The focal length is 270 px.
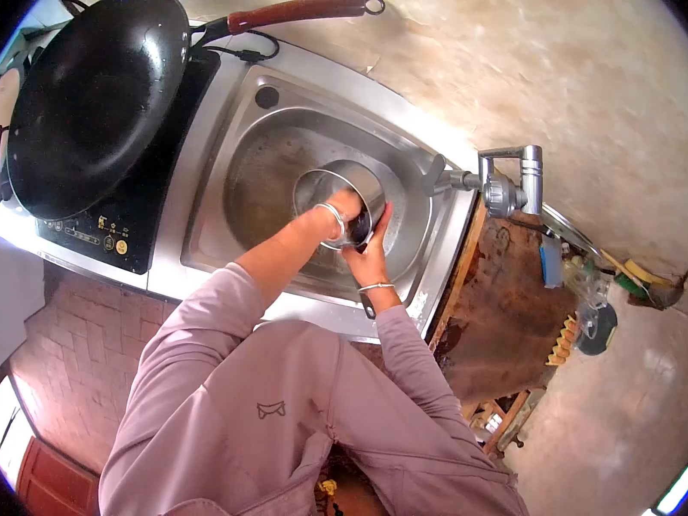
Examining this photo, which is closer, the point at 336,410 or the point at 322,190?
the point at 336,410

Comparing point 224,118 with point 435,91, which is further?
point 435,91

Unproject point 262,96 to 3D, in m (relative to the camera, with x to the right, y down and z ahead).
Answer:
(-0.134, -0.263, 0.360)

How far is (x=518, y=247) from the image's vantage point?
0.69m

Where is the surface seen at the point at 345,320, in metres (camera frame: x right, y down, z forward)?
(0.003, 0.122, 0.506)

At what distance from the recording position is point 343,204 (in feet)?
1.20

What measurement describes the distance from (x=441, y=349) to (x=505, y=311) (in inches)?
11.39

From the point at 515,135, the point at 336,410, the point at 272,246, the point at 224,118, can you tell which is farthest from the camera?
the point at 515,135

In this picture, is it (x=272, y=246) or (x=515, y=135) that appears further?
(x=515, y=135)

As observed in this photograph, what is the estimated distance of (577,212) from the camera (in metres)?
0.55

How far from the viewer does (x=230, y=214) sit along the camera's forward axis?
51.4cm

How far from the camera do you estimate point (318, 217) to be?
1.135 feet

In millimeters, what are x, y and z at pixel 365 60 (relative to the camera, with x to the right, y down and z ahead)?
(35, -341, 362)

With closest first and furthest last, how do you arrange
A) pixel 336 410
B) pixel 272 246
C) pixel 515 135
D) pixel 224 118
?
pixel 336 410, pixel 272 246, pixel 224 118, pixel 515 135

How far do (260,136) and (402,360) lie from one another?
48.5 centimetres

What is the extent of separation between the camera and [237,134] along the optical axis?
1.190 ft

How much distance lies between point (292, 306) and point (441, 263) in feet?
1.11

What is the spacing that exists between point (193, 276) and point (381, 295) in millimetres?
307

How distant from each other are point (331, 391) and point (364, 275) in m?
0.18

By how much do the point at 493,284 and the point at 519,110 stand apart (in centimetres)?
50.8

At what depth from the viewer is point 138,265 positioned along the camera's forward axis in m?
0.31

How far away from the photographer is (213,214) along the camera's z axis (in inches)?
14.90

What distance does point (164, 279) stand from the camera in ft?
1.25
